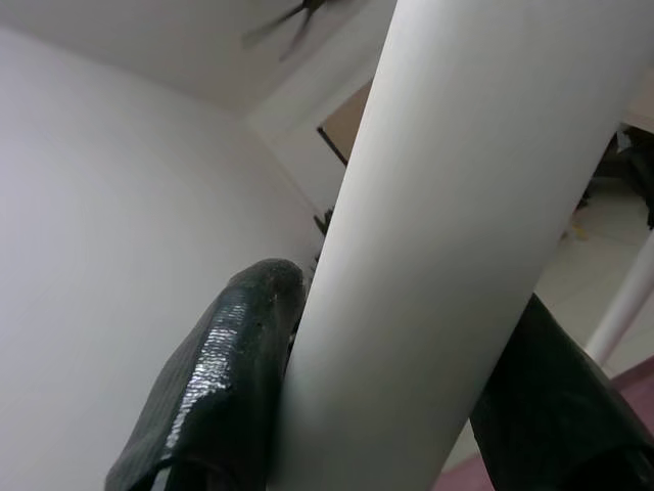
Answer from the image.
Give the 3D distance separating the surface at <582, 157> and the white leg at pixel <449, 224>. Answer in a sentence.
The segment joining the surface at <582, 157> and the white leg at pixel <449, 224> has a length of 2.1 cm.

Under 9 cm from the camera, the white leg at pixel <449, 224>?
yes

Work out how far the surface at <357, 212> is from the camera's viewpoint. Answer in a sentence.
Along the camera's viewing axis, the surface at <357, 212> is 6.0 cm out.

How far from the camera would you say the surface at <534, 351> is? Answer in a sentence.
The range from the camera to the surface at <534, 351> is 6.2 cm.

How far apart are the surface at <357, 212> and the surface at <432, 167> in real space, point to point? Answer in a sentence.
The distance of the surface at <357, 212> from the surface at <432, 167> is about 1.2 cm.

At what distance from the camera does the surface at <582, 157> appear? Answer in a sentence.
The surface at <582, 157> is at a depth of 5.8 cm.

